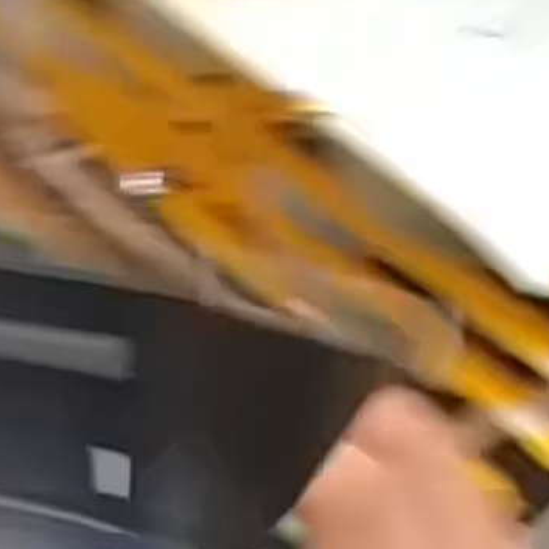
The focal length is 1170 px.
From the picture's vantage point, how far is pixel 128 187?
18.99 inches

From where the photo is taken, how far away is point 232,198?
460 mm

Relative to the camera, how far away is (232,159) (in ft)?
1.48

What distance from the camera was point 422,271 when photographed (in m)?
0.40

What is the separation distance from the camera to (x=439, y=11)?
42.2 centimetres

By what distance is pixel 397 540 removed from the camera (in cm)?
22.5

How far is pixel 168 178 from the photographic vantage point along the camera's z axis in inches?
19.07

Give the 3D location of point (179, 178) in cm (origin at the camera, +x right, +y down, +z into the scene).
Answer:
(-3.9, -3.9, 47.9)

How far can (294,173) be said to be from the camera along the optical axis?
434 mm

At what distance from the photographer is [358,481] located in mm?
226
